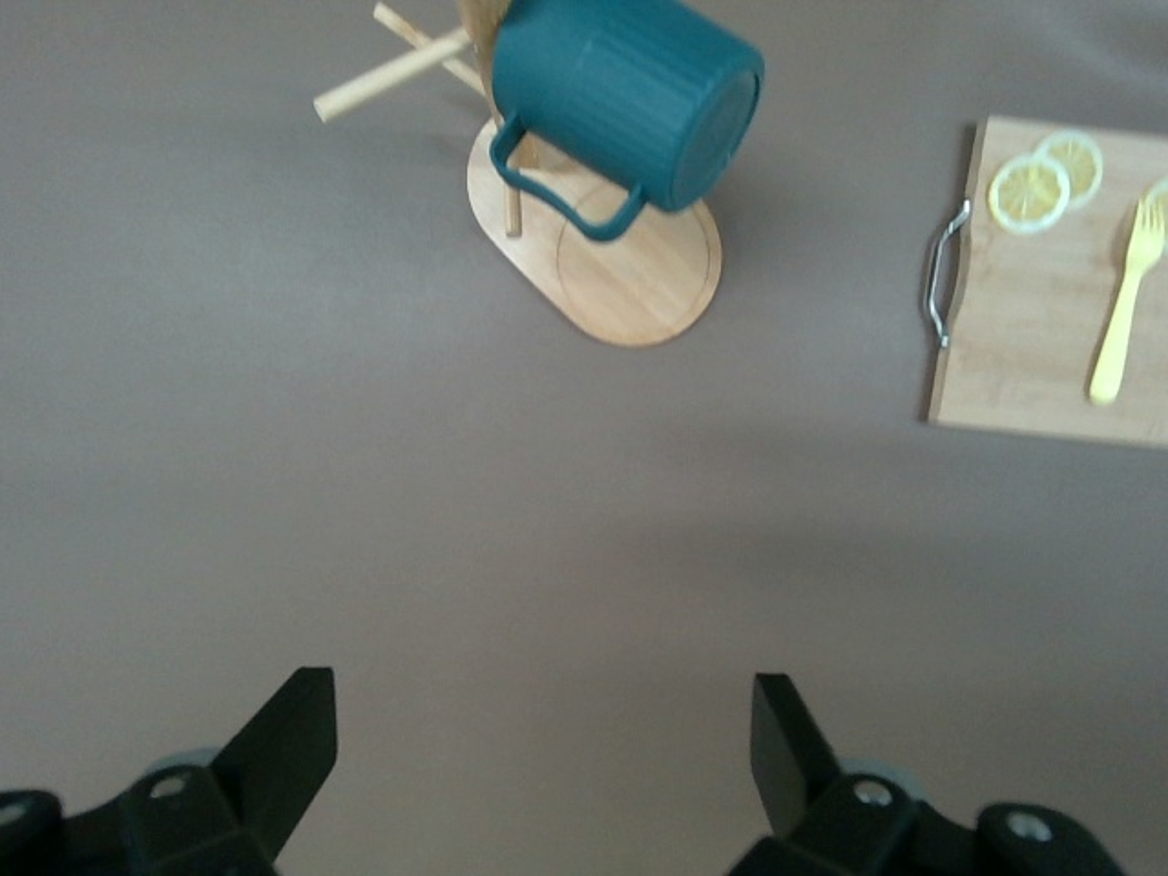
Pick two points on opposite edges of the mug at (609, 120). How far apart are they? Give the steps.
True span ≈ 11.1 cm
Opposite edges: (504, 120), (749, 120)
Span in the image = 749 - 504 = 245 px
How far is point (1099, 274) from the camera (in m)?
0.557
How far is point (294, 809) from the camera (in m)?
0.129
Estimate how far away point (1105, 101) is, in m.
0.550
